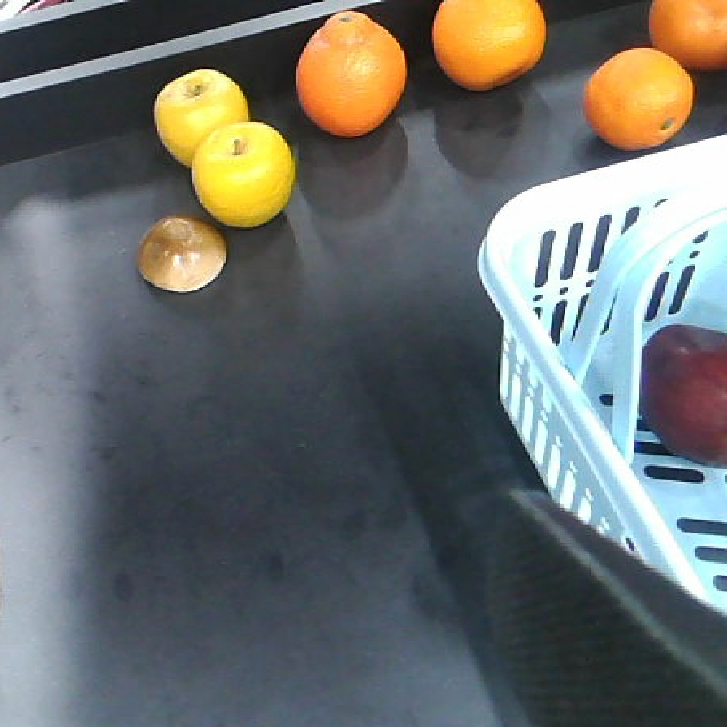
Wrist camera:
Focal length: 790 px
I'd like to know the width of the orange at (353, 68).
Just about 9.0 centimeters.
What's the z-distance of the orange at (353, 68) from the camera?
Around 64.0 centimeters.
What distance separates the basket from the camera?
That's 44.3 centimeters.
